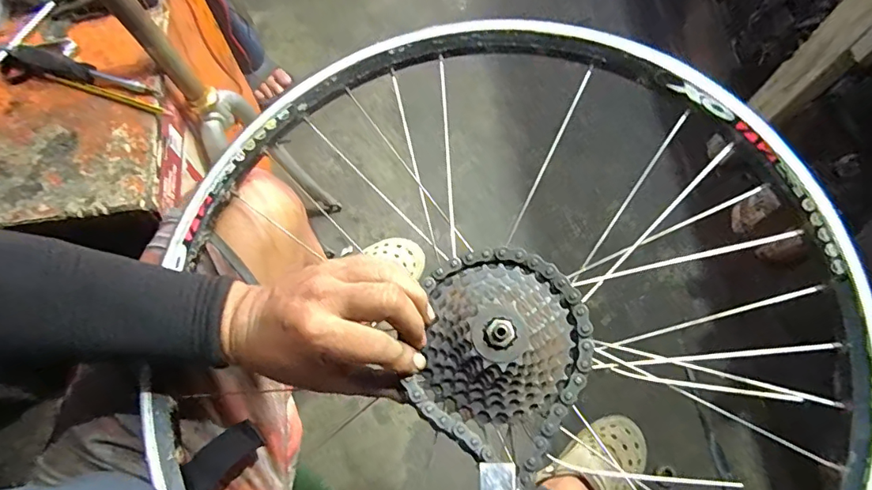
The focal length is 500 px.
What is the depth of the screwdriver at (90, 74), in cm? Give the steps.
Edges: (11, 63), (156, 91)
Real size parallel to the image plane ≈ 17.2 cm
Apparent size = √((156 − 11)² + (91 − 63)²) = 148 px
Distance = focal length × real size / apparent size = 500 × 17.2 / 148 = 58.1 cm
